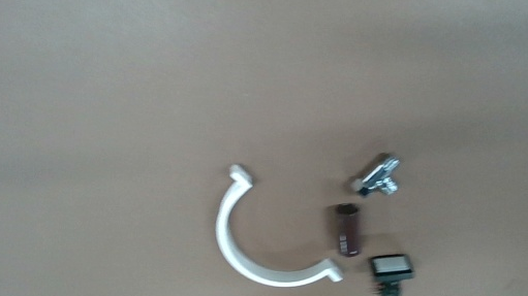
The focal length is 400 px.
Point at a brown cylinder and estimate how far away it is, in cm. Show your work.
Pixel: (347, 215)
Edges: (347, 203), (349, 256)
Size in pixels = sqrt((349 - 347)^2 + (256 - 203)^2) = 53 px
True size ≈ 6.6 cm
Depth = focal length * true size / size in pixels = 400 * 6.6 / 53 = 49.8 cm
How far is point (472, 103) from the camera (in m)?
0.46
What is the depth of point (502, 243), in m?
0.53
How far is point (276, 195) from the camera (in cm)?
49.4
